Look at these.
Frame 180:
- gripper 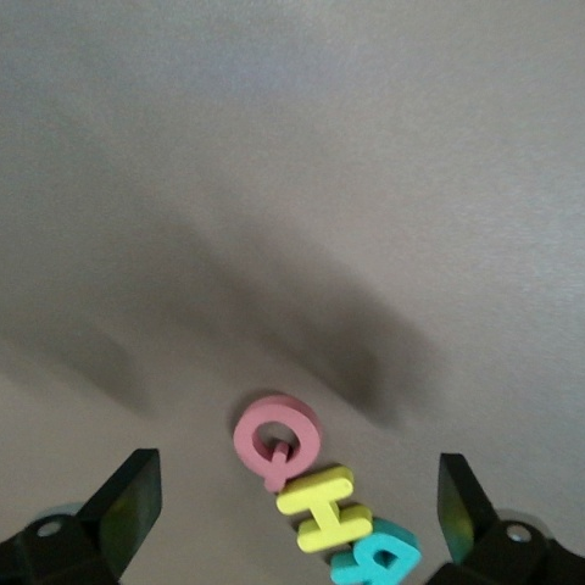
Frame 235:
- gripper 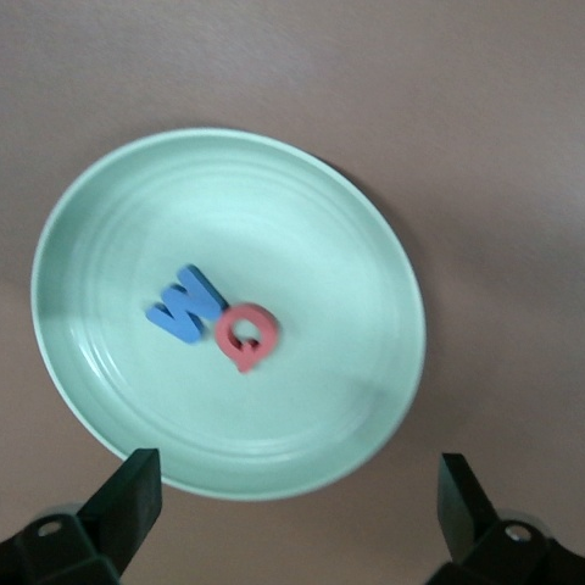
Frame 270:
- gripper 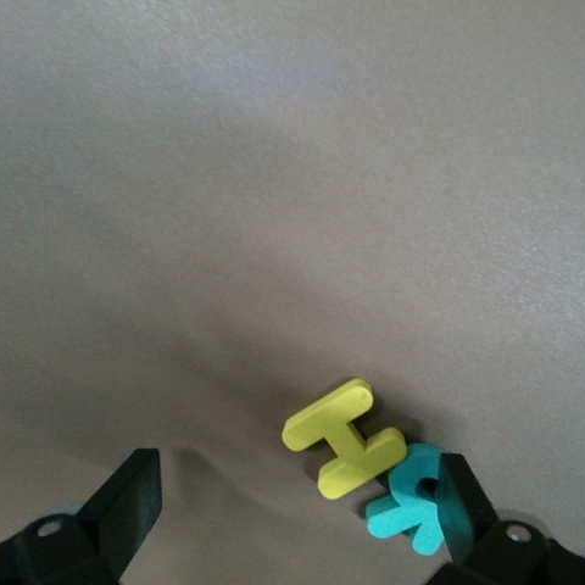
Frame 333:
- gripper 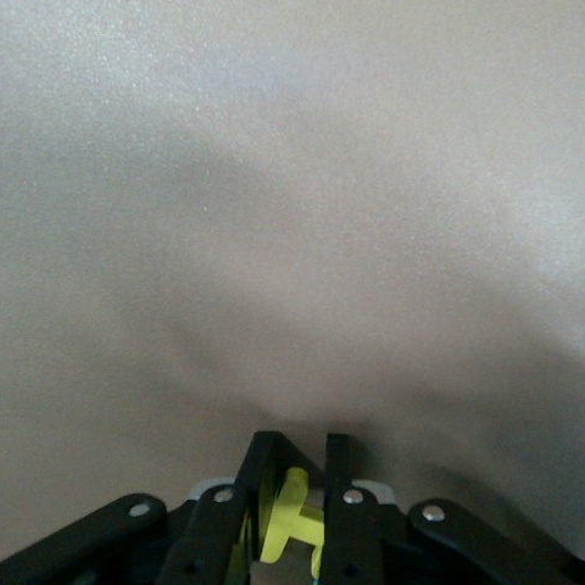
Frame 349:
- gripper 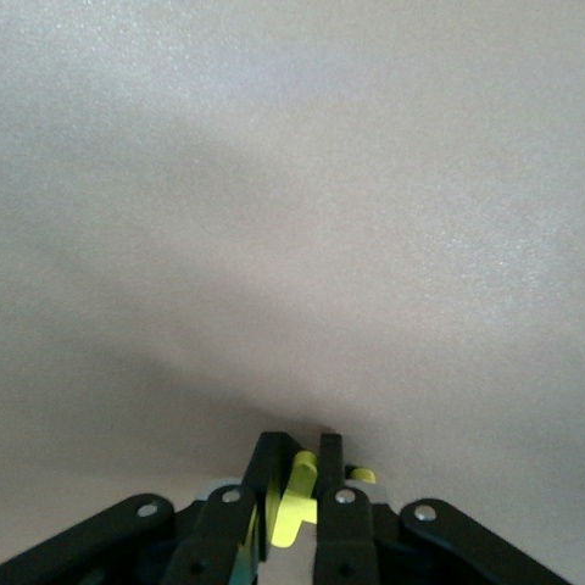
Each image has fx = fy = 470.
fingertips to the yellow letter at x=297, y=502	17 mm
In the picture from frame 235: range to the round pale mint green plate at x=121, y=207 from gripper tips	162 mm
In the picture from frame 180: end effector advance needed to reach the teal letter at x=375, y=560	23 mm
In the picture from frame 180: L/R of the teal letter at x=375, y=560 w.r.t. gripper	right
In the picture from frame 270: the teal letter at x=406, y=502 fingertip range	37 mm
